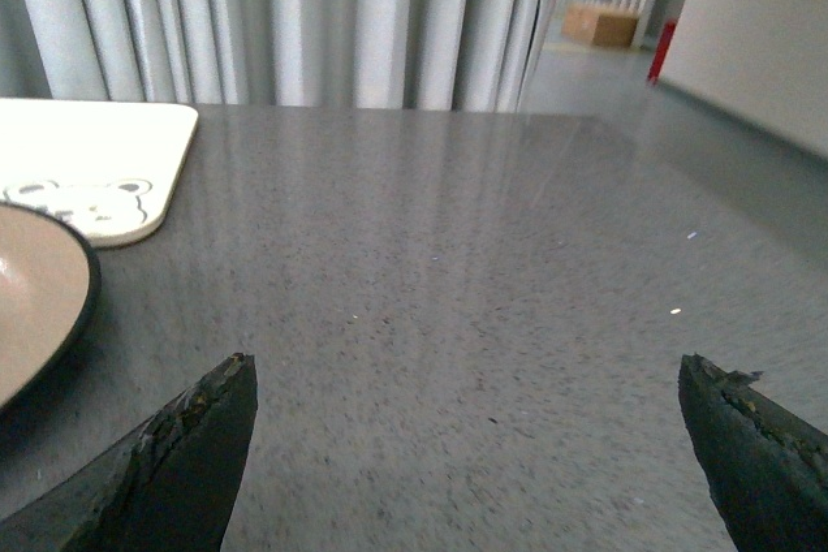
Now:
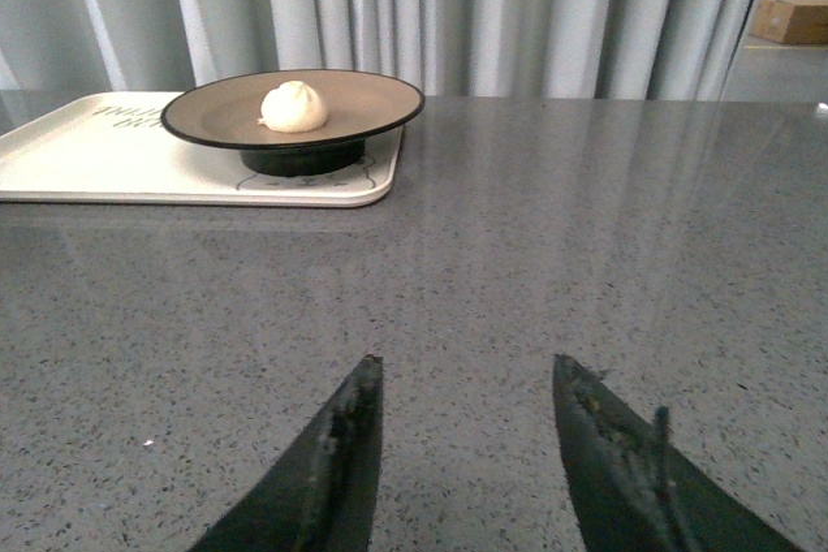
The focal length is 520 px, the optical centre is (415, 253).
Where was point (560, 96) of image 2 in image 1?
[368, 107]
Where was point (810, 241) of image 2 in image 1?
[577, 254]
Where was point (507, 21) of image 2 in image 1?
[308, 28]
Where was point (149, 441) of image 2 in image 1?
out of view
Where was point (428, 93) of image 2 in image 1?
[229, 101]
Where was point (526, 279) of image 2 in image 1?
[305, 319]
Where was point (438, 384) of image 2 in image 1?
hidden
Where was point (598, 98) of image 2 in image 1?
[407, 108]
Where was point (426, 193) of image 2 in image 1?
[209, 223]
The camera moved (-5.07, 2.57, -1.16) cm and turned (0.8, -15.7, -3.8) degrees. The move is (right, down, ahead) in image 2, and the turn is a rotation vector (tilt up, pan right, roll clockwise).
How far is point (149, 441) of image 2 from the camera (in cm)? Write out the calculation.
In image 1: out of view, so can't triangulate
Depth ≈ 21.6 cm
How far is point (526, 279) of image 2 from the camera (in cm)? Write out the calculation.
In image 1: (305, 319)
Lens distortion: small
Without the rotation = (305, 319) rotated by (-0.8, 15.7, 3.8) degrees = (445, 322)
Shift in x = 445 − 526 = -81 px
Pixels from centre = 445 − 415 = 30 px
Depth = (focal length × move right − pixels from centre × move ahead) / shift = (520 × (-5.07) − 30 × (-1.16)) / (-81) = (-2636.4 − (-34.8)) / (-81) = -2601.6 / (-81) = 32.1 cm
